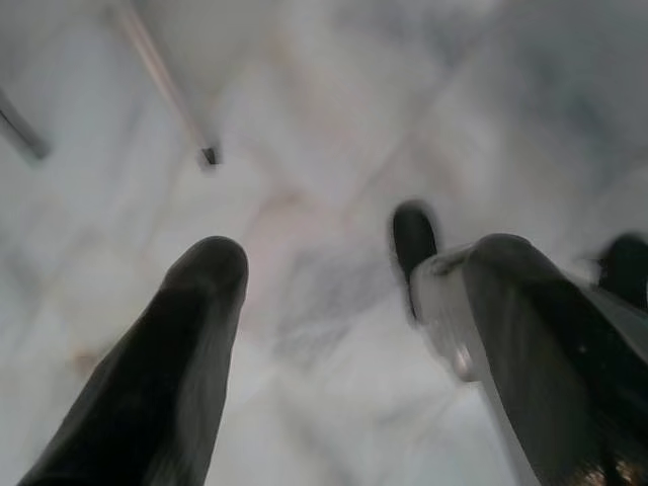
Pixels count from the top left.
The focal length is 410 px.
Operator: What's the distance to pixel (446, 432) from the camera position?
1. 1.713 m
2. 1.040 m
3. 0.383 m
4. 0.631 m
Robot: 4
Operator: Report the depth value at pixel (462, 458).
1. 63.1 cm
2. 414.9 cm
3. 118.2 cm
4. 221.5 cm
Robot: 1
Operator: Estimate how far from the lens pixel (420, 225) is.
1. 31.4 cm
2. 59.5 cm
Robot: 2
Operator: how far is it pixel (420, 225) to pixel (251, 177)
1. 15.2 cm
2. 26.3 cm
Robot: 2
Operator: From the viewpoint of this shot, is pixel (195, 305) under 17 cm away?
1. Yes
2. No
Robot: 1
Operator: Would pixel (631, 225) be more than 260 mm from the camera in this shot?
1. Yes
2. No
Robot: 1
